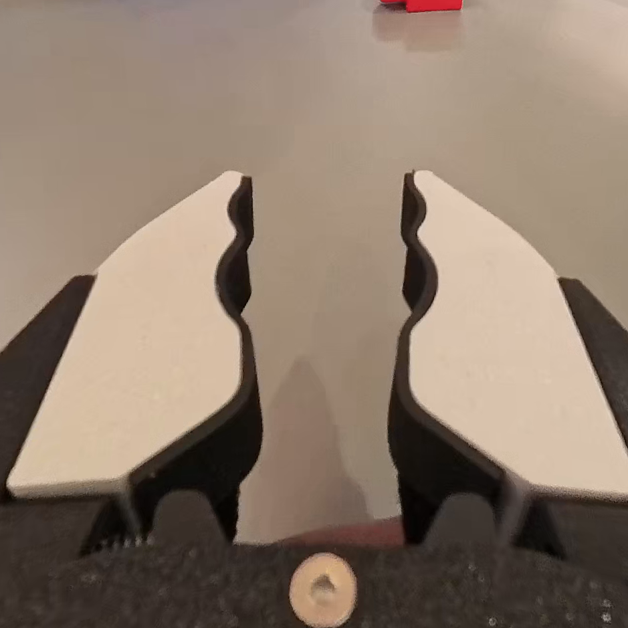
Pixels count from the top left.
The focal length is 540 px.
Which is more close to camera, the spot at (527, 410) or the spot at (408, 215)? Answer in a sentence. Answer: Of the spot at (527, 410) and the spot at (408, 215), nearest the camera position is the spot at (527, 410).
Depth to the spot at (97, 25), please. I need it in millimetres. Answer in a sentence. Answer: The camera sees the spot at (97, 25) at a depth of 352 millimeters.
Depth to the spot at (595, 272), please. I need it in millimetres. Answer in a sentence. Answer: The distance between the camera and the spot at (595, 272) comes out to 219 millimeters.
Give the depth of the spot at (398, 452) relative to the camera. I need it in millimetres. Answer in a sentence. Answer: The distance between the camera and the spot at (398, 452) comes out to 81 millimeters.
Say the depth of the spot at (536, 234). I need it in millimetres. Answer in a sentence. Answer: The camera depth at the spot at (536, 234) is 231 millimeters.
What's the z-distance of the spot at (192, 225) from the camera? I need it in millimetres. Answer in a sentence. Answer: The range from the camera to the spot at (192, 225) is 103 millimeters.
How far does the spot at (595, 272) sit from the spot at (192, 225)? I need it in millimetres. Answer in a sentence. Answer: As the crow flies, the spot at (192, 225) to the spot at (595, 272) is 182 millimeters.
